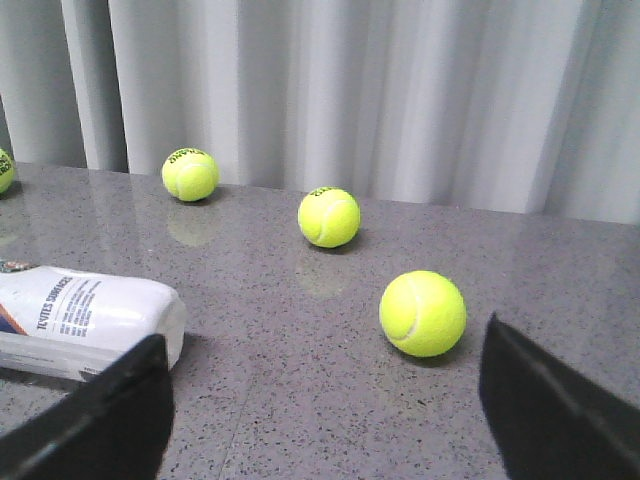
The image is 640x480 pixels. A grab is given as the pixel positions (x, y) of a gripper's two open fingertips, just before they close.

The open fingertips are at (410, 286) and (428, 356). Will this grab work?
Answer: Yes

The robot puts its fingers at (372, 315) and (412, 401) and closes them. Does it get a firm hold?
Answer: No

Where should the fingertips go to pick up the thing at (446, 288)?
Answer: [[373, 316], [474, 320]]

